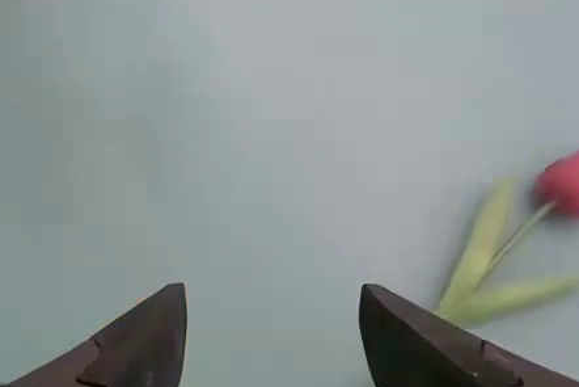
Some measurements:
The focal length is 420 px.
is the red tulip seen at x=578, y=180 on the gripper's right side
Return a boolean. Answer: True
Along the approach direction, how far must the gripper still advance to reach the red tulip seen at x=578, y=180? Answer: 139 millimetres.
